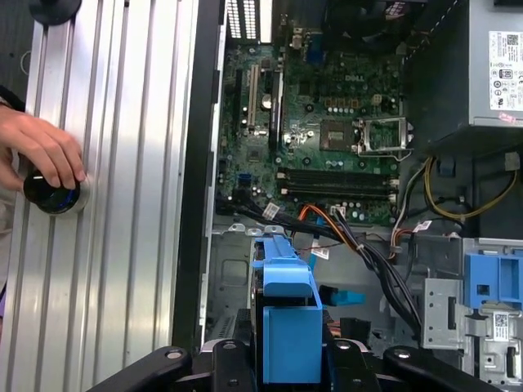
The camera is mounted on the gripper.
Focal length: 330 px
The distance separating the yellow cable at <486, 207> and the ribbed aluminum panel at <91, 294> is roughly 20 inches.
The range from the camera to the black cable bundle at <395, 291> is 14 inches.
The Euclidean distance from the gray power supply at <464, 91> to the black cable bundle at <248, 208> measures 10 inches.
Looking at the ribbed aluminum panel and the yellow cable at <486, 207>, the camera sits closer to the yellow cable.
